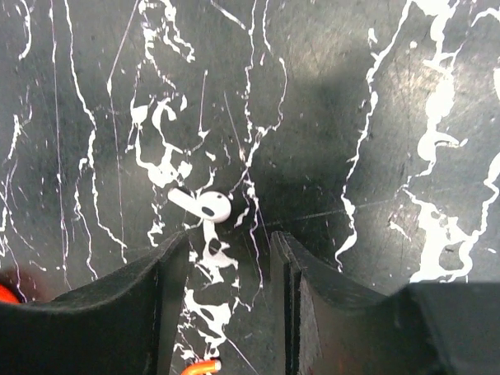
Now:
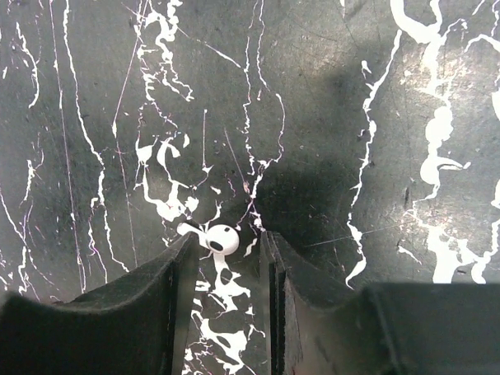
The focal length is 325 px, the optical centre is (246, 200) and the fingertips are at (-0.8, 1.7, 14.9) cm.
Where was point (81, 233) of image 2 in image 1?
[67, 196]
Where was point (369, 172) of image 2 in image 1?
[367, 145]
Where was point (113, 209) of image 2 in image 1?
[102, 172]
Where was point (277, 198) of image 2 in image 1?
[272, 167]
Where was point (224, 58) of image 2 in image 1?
[229, 19]
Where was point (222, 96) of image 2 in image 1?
[224, 57]
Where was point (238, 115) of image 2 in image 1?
[239, 79]
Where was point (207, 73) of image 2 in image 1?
[211, 32]
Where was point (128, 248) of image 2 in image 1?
[115, 213]
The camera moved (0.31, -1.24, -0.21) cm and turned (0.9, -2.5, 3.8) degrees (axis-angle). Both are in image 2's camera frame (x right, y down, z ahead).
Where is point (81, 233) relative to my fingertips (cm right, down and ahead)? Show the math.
In image 1: (67, 196)
Lens distortion: small
With the camera's turn undone = (67, 196) rotated by (-0.9, 2.5, -3.8) degrees = (85, 212)
Disparity in y = 212 - 233 = -21 px
Pixels from centre = 212 - 200 = 12 px
Depth = (focal length · move down - pixels from centre · move ahead) / disparity = (325 · (-1.24) - 12 · (-0.21)) / (-21) = (-403 - (-2.52)) / (-21) = -400.48 / (-21) = 19.1 cm
Right of the camera = (x - centre x) · depth / focal length = (81 - 246) · 19.1 / 325 = -9.7 cm
Down from the camera = (y - centre y) · depth / focal length = (233 - 200) · 19.1 / 325 = 1.9 cm
Offset = (right, down, depth) - fingertips = (-9.7, 1.9, 19.1) - (-0.8, 1.7, 14.9) = (-8.9, 0.2, 4.2) cm
Between the fingers? no
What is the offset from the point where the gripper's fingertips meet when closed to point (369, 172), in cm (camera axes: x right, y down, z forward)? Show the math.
In image 1: (367, 145)
Lens distortion: small
With the camera's turn undone = (367, 145) rotated by (-0.9, 2.5, -3.8) degrees = (379, 141)
Disparity in y = 141 - 172 = -31 px
Pixels from centre = 141 - 200 = -59 px
Depth = (focal length · move down - pixels from centre · move ahead) / disparity = (325 · (-1.24) - (-59) · (-0.21)) / (-31) = (-403 - 12.39) / (-31) = -415.39 / (-31) = 13.4 cm
Right of the camera = (x - centre x) · depth / focal length = (369 - 246) · 13.4 / 325 = 5.1 cm
Down from the camera = (y - centre y) · depth / focal length = (172 - 200) · 13.4 / 325 = -1.2 cm
Offset = (right, down, depth) - fingertips = (5.1, -1.2, 13.4) - (-0.8, 1.7, 14.9) = (5.9, -2.9, -1.5) cm
Between the fingers? no
